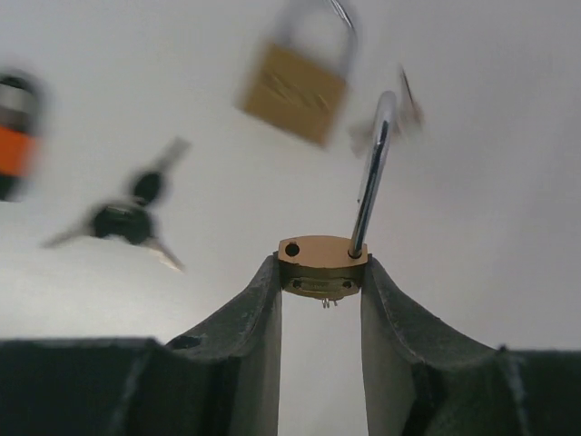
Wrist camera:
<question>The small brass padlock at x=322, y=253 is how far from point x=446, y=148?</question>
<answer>232 mm.</answer>
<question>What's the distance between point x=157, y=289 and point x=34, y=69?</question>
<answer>162 mm.</answer>
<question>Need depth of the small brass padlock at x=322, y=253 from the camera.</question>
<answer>134 mm.</answer>
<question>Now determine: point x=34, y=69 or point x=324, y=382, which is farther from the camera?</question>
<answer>Point x=324, y=382.</answer>
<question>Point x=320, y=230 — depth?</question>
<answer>309 mm.</answer>
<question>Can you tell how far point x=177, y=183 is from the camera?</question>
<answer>285 mm.</answer>
